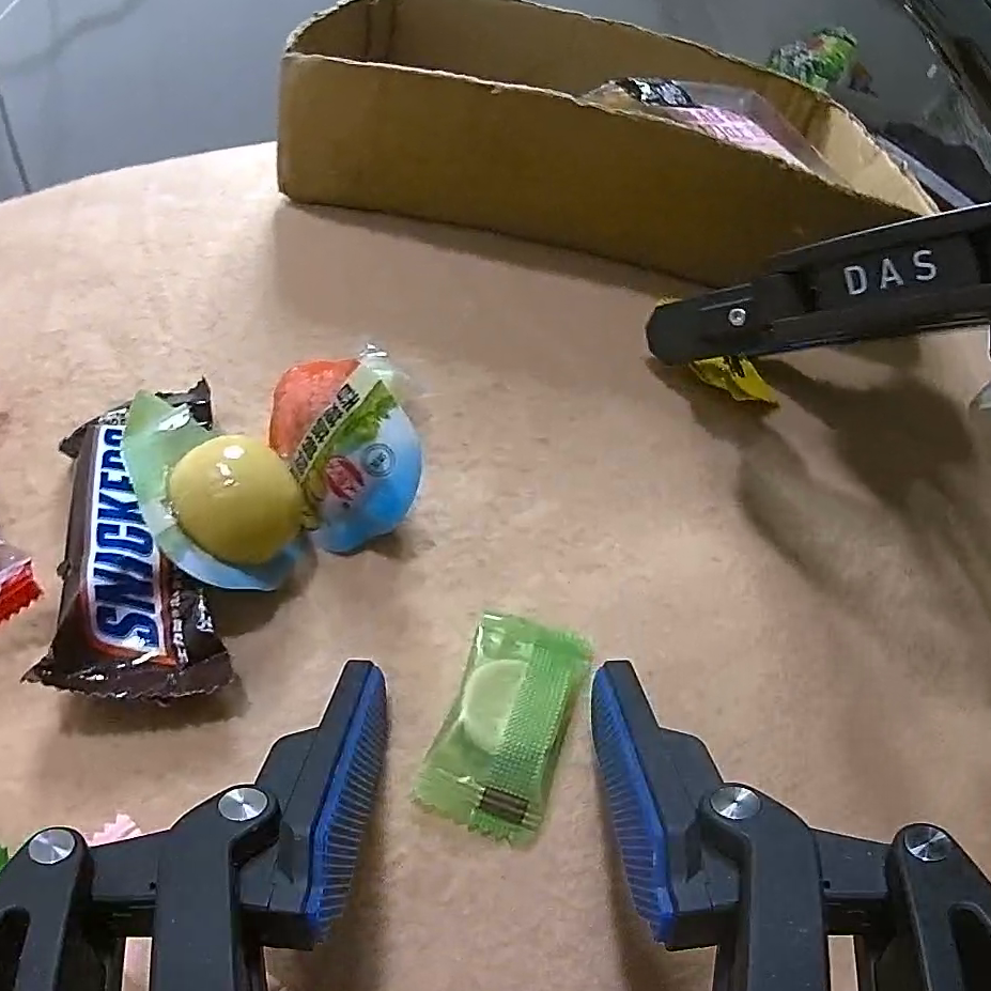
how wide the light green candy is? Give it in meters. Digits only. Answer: 0.023
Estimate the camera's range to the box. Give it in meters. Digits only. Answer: 0.190
